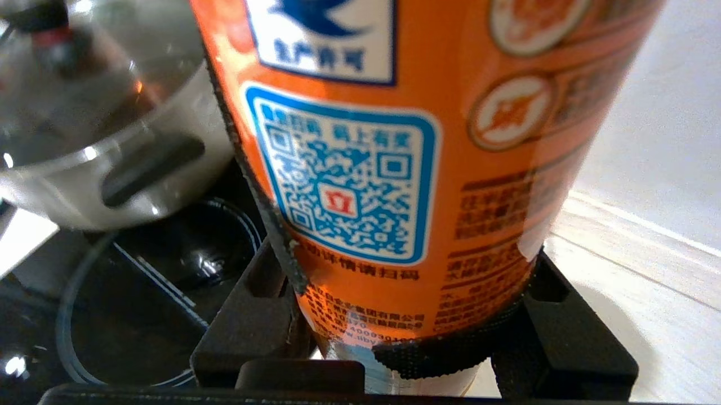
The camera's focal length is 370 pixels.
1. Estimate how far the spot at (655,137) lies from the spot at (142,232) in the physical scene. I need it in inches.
18.1 in
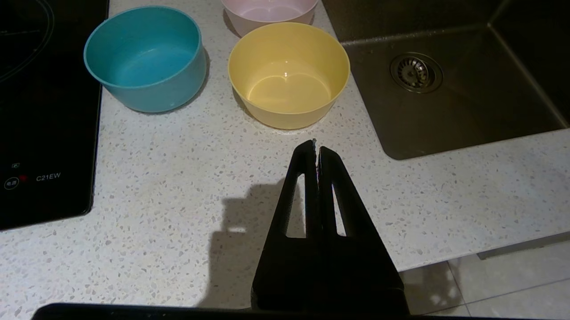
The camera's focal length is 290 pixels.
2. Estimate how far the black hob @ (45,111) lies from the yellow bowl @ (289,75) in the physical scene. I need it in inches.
10.8 in
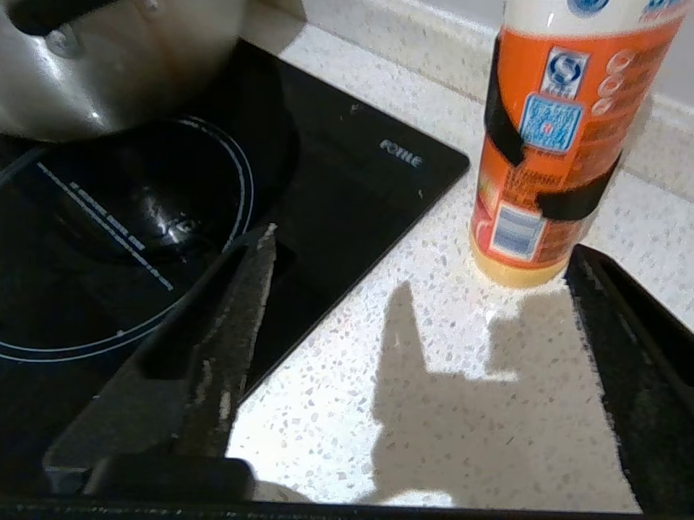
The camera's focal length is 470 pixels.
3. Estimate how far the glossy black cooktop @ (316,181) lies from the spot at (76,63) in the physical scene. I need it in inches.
6.1 in
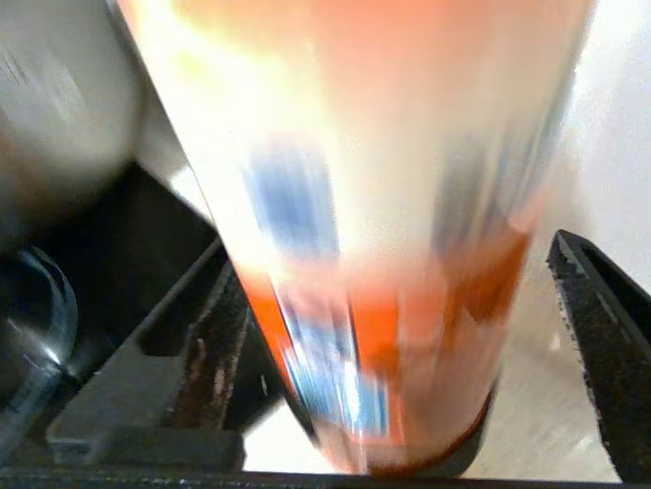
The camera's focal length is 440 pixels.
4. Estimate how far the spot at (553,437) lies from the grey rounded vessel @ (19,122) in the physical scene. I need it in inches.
11.3 in
